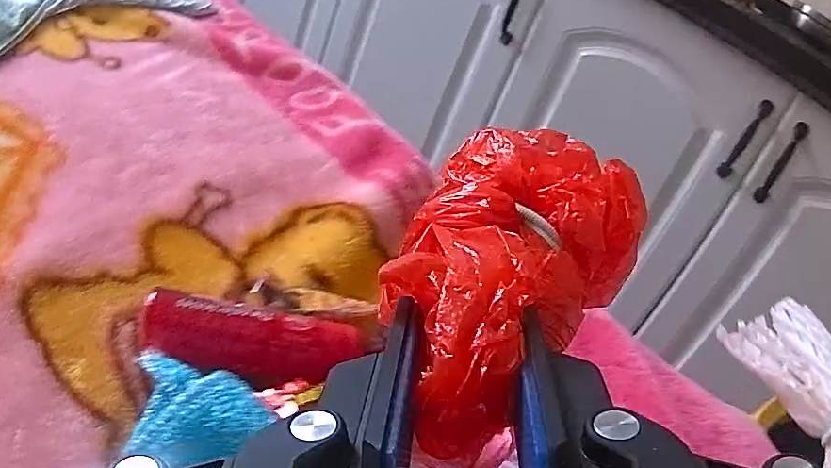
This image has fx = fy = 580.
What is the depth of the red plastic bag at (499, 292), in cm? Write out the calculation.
Real span ~ 4.6 cm
Edge pixels: (406, 234), (572, 338)
Span in pixels = sqrt((572 - 406)**2 + (338 - 234)**2) = 196 px
Depth = focal length * real span / span in pixels = 580 * 4.6 / 196 = 13.6 cm
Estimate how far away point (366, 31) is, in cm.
106.7
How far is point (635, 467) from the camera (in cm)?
7.1
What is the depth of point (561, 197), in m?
0.148
